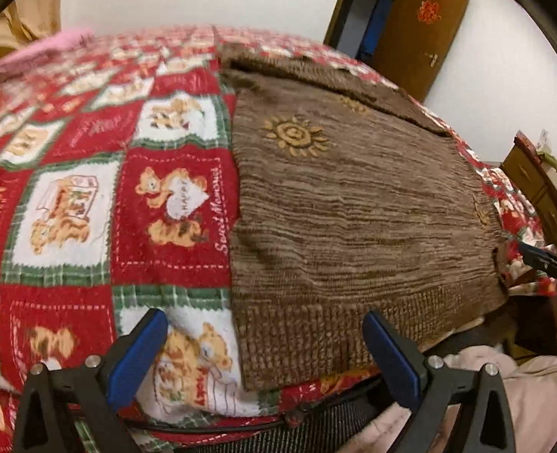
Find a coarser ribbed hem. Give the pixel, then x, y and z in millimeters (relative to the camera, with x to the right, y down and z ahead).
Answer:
(308, 329), at (16, 51, 110)

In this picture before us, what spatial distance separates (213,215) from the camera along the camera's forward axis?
128 millimetres

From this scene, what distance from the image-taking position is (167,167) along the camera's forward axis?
0.446 ft

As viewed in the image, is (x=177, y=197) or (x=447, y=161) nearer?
(x=177, y=197)

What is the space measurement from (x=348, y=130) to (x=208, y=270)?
0.192m

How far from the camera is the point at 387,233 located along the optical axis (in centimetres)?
15.7

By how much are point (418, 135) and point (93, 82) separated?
1.685ft

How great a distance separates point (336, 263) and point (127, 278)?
0.114 meters

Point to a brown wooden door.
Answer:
[418,34]

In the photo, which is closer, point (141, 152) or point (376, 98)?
point (141, 152)

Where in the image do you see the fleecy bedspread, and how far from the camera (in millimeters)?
(78,213), 100 millimeters

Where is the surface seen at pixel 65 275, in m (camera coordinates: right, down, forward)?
(-0.109, 0.022, 0.081)

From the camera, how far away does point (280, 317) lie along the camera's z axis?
10.9 cm

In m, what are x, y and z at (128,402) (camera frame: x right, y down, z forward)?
(-0.051, 0.060, 0.051)

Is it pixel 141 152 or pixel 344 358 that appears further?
pixel 141 152

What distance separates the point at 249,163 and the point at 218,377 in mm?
127

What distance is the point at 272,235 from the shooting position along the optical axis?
0.422 ft

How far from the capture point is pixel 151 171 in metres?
0.130

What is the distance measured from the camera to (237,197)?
139 millimetres

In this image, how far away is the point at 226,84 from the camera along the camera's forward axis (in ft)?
0.745
